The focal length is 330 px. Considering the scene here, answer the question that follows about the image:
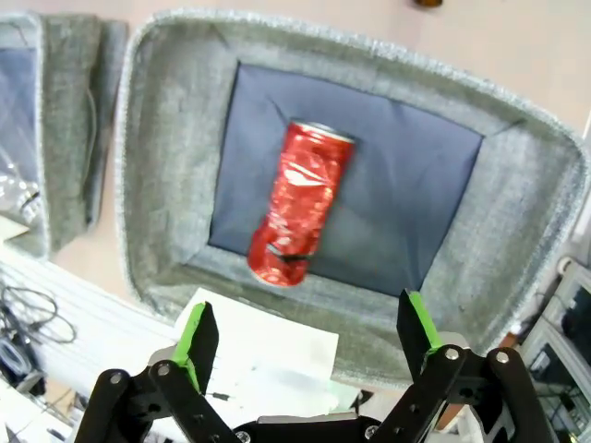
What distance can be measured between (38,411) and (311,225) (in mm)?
909

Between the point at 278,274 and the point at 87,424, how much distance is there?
196mm

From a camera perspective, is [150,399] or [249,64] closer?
[150,399]

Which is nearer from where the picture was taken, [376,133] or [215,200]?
[376,133]

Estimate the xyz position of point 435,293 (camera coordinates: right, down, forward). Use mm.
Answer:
(128, 60, 287)

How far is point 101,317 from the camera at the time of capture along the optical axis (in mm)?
550

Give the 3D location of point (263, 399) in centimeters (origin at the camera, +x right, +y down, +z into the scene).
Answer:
(-4.6, 24.7, 44.4)

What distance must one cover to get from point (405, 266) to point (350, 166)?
10.3 cm

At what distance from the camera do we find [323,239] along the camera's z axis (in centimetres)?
29.1

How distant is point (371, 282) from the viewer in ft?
0.980

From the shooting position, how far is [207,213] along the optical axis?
294 millimetres

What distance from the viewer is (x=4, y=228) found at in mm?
265

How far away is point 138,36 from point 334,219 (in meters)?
0.204

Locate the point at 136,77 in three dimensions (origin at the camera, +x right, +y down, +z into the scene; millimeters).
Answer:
(-94, -89, 170)

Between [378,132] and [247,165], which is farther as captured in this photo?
[247,165]

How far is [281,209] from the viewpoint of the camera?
0.242m

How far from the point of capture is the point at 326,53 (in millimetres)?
208

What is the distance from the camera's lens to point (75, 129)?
231 mm

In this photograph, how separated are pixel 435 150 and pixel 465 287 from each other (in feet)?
0.386

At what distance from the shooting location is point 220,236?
0.304 m

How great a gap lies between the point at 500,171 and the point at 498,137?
27 millimetres

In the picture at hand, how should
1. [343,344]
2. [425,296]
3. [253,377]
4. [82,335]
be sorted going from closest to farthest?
[343,344]
[425,296]
[253,377]
[82,335]

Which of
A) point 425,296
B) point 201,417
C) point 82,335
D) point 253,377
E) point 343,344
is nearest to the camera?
point 201,417
